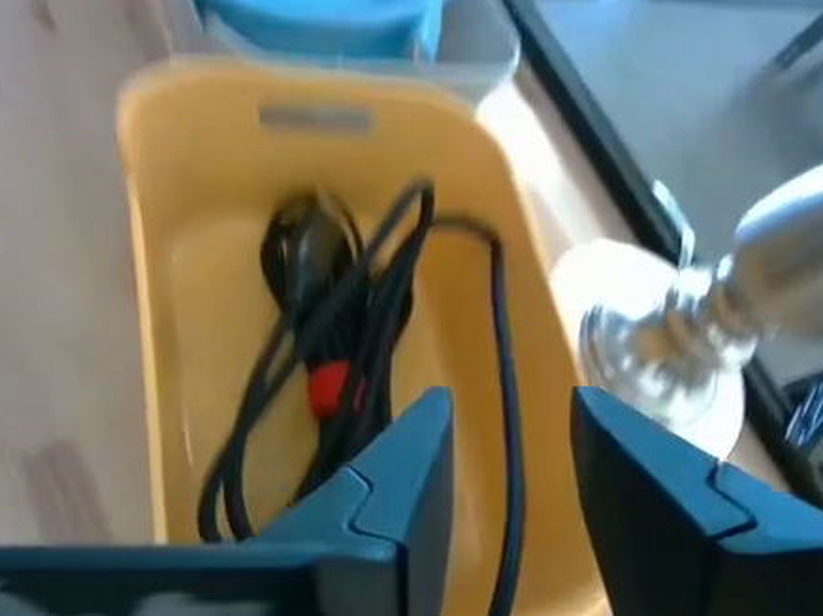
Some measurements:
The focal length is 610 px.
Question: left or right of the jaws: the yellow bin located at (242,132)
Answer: In the photo, the yellow bin located at (242,132) is found to the left of the gripper.

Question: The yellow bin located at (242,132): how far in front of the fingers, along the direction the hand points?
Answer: Measured along the approach axis, the fingertips are short of the yellow bin located at (242,132) by 0.143 m.

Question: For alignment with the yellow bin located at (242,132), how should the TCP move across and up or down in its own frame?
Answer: The sideways and vertical offset from the gripper's axis to the yellow bin located at (242,132) is 0.096 m left and 0.040 m up.

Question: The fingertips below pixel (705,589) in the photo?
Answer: No.

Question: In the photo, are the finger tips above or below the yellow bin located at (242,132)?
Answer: In the photo, the finger tips are below the yellow bin located at (242,132).

